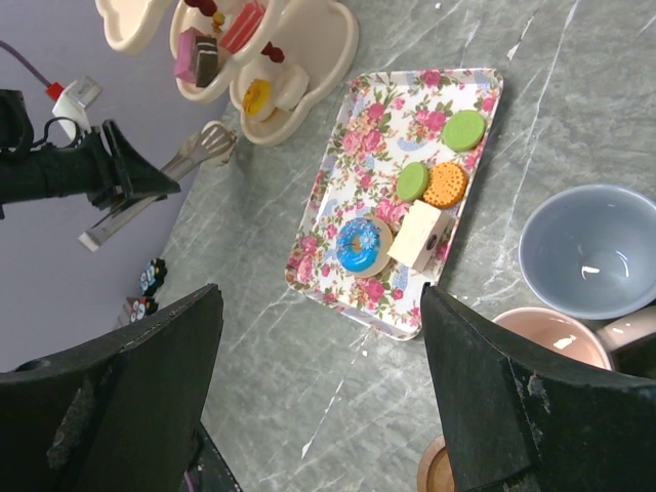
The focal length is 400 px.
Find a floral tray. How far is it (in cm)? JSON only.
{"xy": [393, 115], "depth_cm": 49.6}
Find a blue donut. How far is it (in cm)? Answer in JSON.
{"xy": [359, 238], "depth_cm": 45.1}
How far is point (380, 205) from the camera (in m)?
0.476
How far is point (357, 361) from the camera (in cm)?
45.5
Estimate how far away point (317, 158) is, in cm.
57.2
